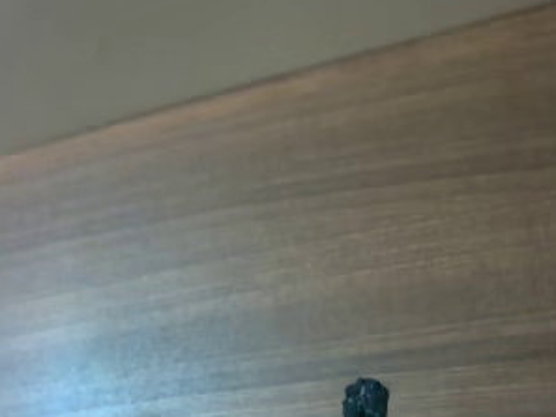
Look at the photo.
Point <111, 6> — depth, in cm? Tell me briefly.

Somewhere near 41.6 centimeters.

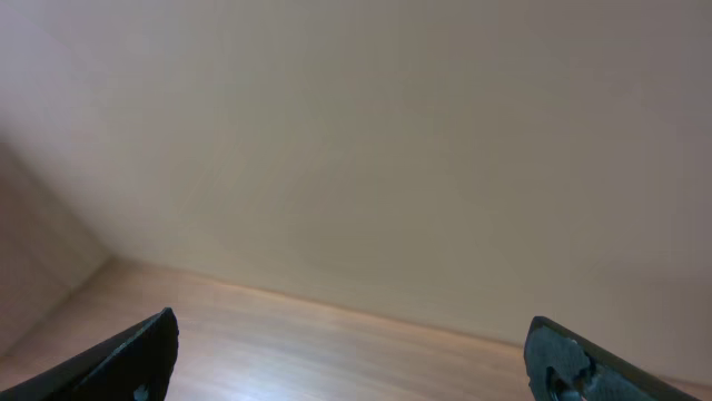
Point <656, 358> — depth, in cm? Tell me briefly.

Somewhere near 39.6 centimeters.

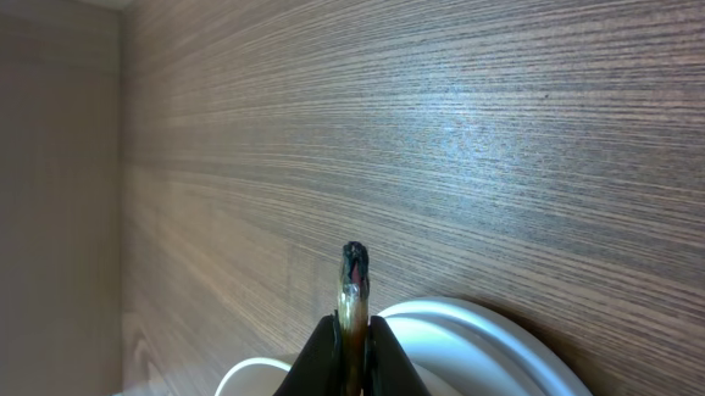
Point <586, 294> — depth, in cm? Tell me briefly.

Somewhere near 15.8 centimeters.

